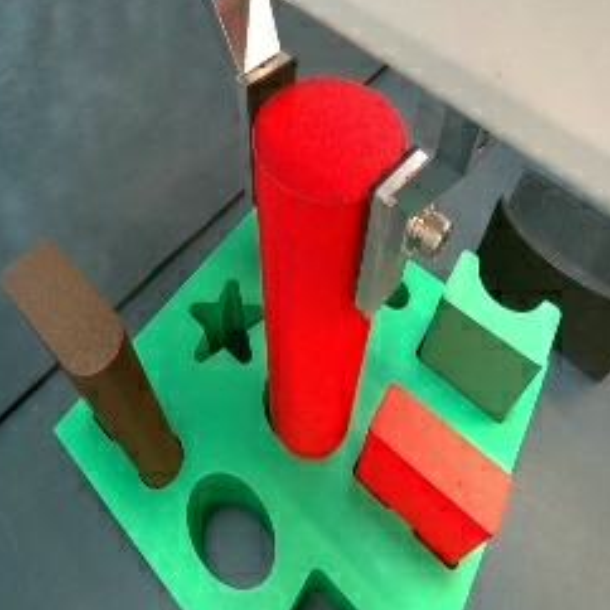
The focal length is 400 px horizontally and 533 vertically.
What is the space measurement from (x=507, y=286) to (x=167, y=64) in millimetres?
332

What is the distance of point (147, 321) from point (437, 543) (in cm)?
25.4

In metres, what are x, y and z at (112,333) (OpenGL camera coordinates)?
(-0.075, -0.008, -0.150)

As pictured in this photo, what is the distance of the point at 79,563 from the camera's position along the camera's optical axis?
24.6cm

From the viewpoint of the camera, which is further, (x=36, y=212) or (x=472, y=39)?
(x=36, y=212)

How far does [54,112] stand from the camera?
0.303 meters

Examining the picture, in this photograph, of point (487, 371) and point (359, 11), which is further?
point (487, 371)

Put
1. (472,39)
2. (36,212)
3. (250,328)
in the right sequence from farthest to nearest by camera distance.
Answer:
(36,212) > (250,328) > (472,39)

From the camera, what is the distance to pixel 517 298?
13.17 inches

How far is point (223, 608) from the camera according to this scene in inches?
7.74

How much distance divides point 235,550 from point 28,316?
0.166 meters

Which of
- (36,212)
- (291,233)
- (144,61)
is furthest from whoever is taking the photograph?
(144,61)

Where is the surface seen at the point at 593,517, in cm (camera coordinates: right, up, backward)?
(19.7, -10.9, -27.2)

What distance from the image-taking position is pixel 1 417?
28.9 centimetres

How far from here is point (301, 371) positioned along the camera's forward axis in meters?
0.174

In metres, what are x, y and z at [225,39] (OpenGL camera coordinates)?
(-0.026, 0.064, -0.126)

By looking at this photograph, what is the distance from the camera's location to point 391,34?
76 mm

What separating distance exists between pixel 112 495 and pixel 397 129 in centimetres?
20.7

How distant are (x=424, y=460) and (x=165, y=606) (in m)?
0.175

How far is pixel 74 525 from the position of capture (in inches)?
10.09

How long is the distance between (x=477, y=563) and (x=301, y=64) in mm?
390

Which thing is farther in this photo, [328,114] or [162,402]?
[162,402]

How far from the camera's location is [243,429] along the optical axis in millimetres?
240
